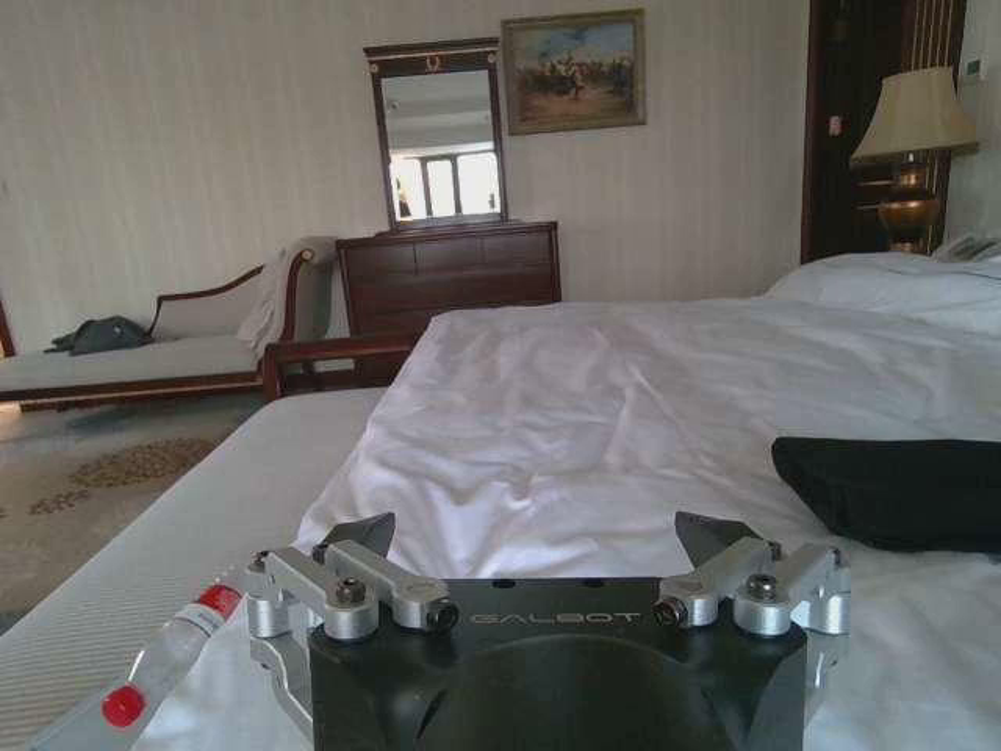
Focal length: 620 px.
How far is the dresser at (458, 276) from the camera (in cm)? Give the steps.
True size ~ 112.9 cm
Edges: (345, 287), (556, 267)
Apparent size = sqrt((556 - 345)**2 + (287 - 267)**2) = 212 px
Distance = focal length * true size / apparent size = 620 * 112.9 / 212 = 330.2 cm
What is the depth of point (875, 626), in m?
0.375
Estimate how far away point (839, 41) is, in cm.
343.1
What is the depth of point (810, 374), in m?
0.908
